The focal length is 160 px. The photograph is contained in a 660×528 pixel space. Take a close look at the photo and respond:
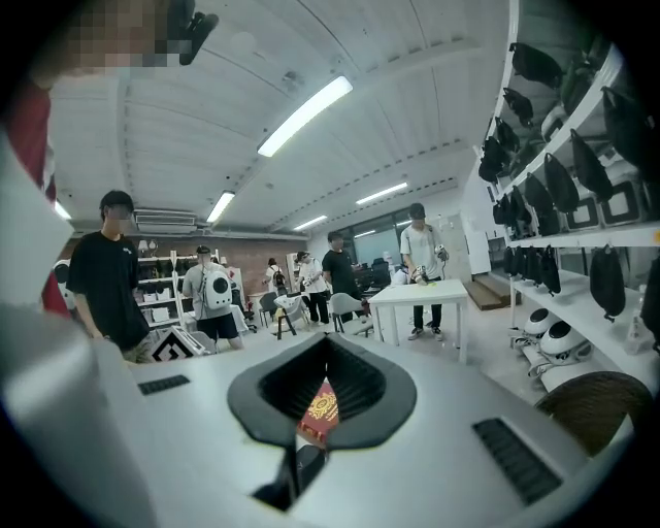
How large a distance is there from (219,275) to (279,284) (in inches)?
91.40

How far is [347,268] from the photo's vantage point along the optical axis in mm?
2133

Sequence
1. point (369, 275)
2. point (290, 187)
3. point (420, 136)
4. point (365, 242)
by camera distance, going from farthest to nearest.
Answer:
point (365, 242) → point (369, 275) → point (290, 187) → point (420, 136)

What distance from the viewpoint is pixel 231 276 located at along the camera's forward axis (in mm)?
3633

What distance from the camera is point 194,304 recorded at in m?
1.53

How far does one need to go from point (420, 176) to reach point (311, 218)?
3.15m

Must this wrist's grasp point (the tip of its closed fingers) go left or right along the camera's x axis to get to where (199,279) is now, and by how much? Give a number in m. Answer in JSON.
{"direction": "left", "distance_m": 1.581}

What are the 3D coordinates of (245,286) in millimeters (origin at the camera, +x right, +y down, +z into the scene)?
(-2472, 843, 4261)

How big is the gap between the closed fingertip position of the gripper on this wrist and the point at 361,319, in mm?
1732

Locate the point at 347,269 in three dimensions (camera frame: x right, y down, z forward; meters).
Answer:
(0.245, 0.163, 2.127)

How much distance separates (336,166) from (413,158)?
5.008ft

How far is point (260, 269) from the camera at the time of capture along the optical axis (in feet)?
15.44

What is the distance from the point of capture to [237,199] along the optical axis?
297.8cm

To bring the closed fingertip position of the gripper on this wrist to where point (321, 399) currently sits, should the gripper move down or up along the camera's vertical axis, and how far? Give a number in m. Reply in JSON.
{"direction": "down", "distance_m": 0.387}

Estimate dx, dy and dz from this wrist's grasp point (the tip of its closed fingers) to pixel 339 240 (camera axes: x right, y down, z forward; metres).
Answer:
(0.152, -0.288, 2.020)

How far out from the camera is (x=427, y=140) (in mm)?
2037

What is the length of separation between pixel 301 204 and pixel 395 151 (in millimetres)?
2571

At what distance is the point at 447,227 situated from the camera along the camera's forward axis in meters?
3.46

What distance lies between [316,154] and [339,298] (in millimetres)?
2218

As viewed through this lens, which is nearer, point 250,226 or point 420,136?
point 420,136

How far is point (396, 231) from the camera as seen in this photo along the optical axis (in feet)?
15.26

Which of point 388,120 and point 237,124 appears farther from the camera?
point 388,120

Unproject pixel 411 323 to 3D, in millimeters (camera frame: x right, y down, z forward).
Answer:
(1328, 1054, 2221)

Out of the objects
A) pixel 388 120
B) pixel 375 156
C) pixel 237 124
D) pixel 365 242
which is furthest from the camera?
pixel 365 242

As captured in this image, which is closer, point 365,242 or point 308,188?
point 308,188

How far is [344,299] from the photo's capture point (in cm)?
192.4

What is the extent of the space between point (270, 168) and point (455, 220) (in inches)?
173.63
